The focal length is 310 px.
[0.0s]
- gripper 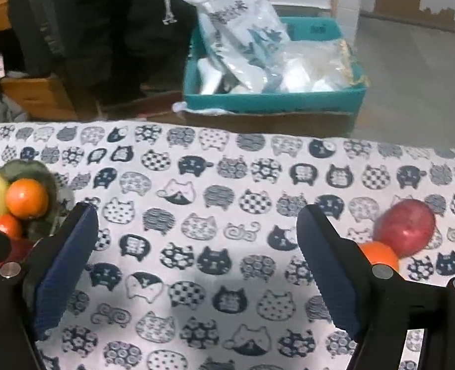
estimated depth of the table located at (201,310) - 13 inches.
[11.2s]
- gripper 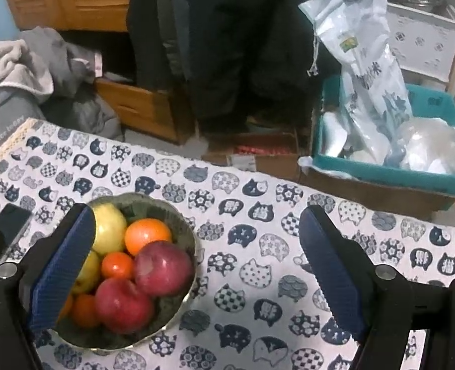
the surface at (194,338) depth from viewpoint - 13 inches.
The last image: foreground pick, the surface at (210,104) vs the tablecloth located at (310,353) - The tablecloth located at (310,353).
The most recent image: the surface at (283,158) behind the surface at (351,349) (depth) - 19 inches.
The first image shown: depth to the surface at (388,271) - 3 inches.
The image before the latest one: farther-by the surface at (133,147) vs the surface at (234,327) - 4 inches.
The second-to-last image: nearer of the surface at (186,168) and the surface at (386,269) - The surface at (386,269).
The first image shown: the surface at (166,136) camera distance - 17 inches.
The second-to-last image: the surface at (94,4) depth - 20 inches.
